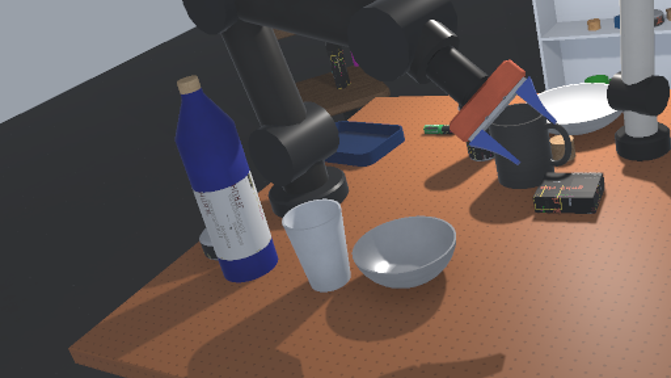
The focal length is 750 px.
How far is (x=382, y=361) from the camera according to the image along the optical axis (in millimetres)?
895

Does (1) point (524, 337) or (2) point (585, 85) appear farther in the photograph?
(2) point (585, 85)

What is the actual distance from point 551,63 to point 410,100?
3.327ft

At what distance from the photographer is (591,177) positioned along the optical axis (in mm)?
1100

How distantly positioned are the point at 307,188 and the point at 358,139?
280 mm

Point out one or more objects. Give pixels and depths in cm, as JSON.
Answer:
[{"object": "mug", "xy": [526, 146], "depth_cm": 114.3}, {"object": "tray", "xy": [364, 142], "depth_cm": 150.2}, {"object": "bowl", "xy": [579, 108], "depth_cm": 137.4}]

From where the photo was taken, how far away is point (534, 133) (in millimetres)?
1136

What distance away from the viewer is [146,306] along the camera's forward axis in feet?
3.765

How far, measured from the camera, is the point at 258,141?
1250mm

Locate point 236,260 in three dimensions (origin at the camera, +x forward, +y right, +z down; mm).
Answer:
(1122, -147, 106)

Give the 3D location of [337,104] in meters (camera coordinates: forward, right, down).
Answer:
(2.534, 0.006, -0.286)

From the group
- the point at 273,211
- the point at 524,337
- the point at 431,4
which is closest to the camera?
the point at 524,337

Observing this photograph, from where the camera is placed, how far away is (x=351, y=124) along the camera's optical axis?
5.117 feet

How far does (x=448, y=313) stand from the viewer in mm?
945

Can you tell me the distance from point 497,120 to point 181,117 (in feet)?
1.644

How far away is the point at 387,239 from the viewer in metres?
1.086

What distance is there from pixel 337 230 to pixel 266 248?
16.1 cm
